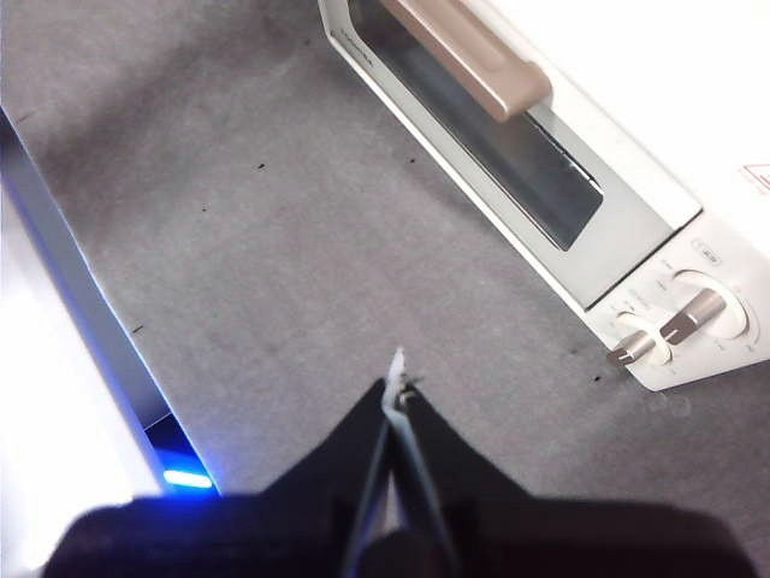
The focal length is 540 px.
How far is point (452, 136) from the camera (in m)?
0.358
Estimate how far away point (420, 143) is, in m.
0.438
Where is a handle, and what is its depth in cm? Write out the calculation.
Pixel: (503, 83)
Opposite edges: (444, 66), (485, 26)
Size in the image = √((485 − 444)² + (66 − 26)²) = 57 px
Physical size ≈ 2.5 cm
Depth = focal length × physical size ÷ size in the image = 540 × 2.5 ÷ 57 = 23.7 cm
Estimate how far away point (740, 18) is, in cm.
21.8
